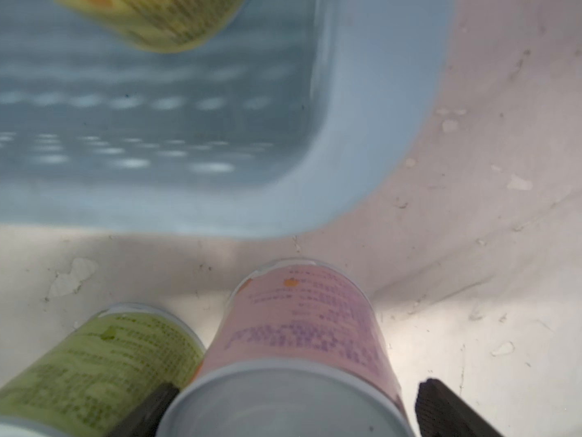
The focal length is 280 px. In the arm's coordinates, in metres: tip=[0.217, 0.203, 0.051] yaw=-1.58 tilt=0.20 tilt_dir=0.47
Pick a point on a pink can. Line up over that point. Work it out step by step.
Pink can: pixel (289, 412)
Where the gripper would land: (298, 396)
Error right in the picture ≈ 0.000 m
Error up in the picture ≈ 0.019 m (measured parallel to the ground, though from here the point appears below the landing spot)
Picture right, in the arm's axes = (cos(yaw), sin(yaw)) = (cos(-1.58), sin(-1.58)) = (-0.009, -1.000)
Picture up, in the arm's axes = (-sin(yaw), cos(yaw)) = (1.000, -0.009)
Move = error right × picture right + error up × picture up = 0.000 × (-0.009, -1.000) + 0.019 × (1.000, -0.009) = (0.019, 0.000) m
Goal = tip + move = (0.217, 0.203) + (0.019, 0.000) = (0.236, 0.203) m
Distance to move = √(0.019² + 0.000²) = 0.019 m
Lined up already (within 0.02 m)? 0.019 < 0.02, so yes
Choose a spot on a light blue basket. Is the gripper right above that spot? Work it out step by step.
Light blue basket: pixel (177, 126)
Where the gripper would land: (298, 396)
Error right in the picture ≈ -0.052 m
Error up in the picture ≈ 0.085 m
Picture right, in the arm's axes = (cos(yaw), sin(yaw)) = (cos(-1.58), sin(-1.58)) = (-0.009, -1.000)
Picture up, in the arm's axes = (-sin(yaw), cos(yaw)) = (1.000, -0.009)
Move = error right × picture right + error up × picture up = -0.052 × (-0.009, -1.000) + 0.085 × (1.000, -0.009) = (0.085, 0.051) m
Goal = tip + move = (0.217, 0.203) + (0.085, 0.051) = (0.302, 0.254) m
Distance to move = √(0.085² + 0.051²) = 0.099 m
Lined up (within 0.02 m)? 0.099 ≥ 0.02, so no
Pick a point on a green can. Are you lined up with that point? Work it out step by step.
Green can: pixel (22, 436)
Where the gripper would land: (298, 396)
Error right in the picture ≈ -0.078 m
Error up in the picture ≈ 0.002 m
Picture right, in the arm's axes = (cos(yaw), sin(yaw)) = (cos(-1.58), sin(-1.58)) = (-0.009, -1.000)
Picture up, in the arm's axes = (-sin(yaw), cos(yaw)) = (1.000, -0.009)
Move = error right × picture right + error up × picture up = -0.078 × (-0.009, -1.000) + 0.002 × (1.000, -0.009) = (0.003, 0.078) m
Goal = tip + move = (0.217, 0.203) + (0.003, 0.078) = (0.220, 0.281) m
Distance to move = √(0.003² + 0.078²) = 0.078 m
Lined up (within 0.02 m)? 0.078 ≥ 0.02, so no
